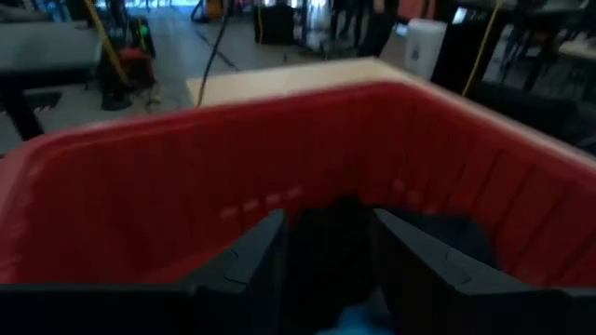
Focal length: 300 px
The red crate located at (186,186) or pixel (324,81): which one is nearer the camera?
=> The red crate located at (186,186).
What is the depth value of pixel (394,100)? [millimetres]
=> About 396 millimetres.
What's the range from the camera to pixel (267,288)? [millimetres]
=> About 80 millimetres.
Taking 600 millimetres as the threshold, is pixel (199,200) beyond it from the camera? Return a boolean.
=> False
